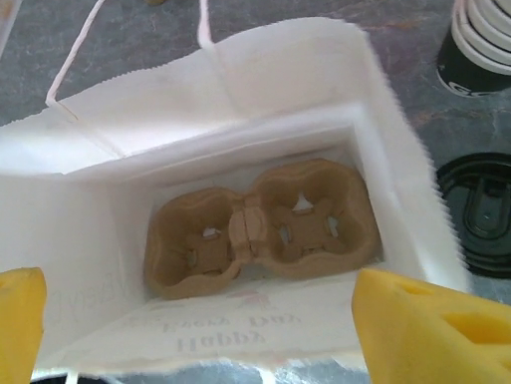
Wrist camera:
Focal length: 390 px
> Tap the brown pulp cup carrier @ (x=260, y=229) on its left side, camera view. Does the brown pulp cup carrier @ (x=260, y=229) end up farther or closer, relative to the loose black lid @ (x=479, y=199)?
closer
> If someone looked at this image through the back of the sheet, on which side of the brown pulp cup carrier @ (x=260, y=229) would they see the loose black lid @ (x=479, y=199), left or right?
left
